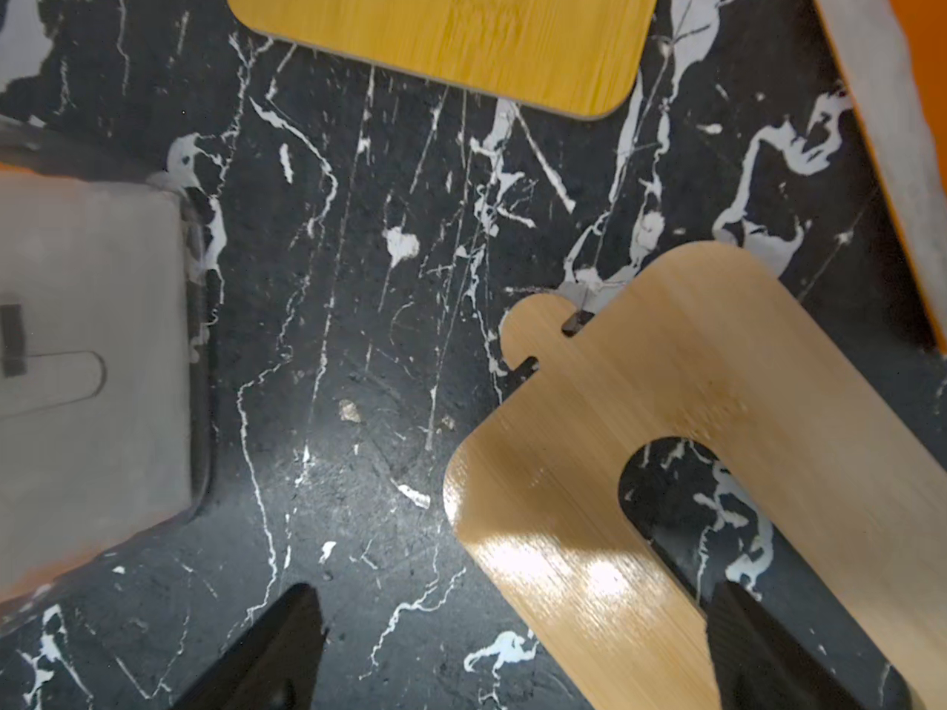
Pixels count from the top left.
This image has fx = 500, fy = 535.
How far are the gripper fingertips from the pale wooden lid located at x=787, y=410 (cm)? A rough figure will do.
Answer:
9
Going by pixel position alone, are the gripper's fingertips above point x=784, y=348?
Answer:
no
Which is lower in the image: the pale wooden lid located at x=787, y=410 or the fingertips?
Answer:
the fingertips
